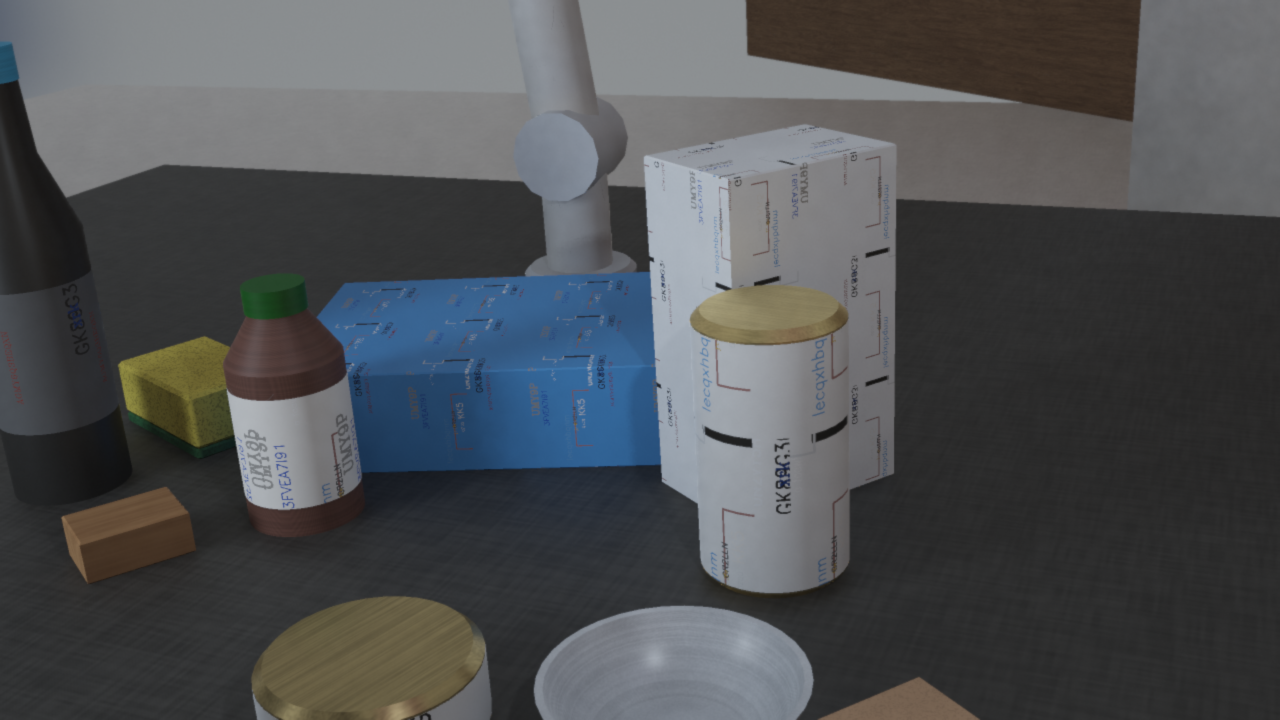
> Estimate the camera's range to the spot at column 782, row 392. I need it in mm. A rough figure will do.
564
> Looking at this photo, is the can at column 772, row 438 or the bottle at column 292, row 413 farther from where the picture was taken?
bottle
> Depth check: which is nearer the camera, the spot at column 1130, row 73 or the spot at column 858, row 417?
spot at column 858, row 417
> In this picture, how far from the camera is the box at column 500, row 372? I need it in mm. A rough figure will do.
720
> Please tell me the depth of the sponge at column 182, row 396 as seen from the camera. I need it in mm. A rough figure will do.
766
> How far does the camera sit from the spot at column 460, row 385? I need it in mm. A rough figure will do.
723
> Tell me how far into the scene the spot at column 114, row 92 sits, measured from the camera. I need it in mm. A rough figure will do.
6146
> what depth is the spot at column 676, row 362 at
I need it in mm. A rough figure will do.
674
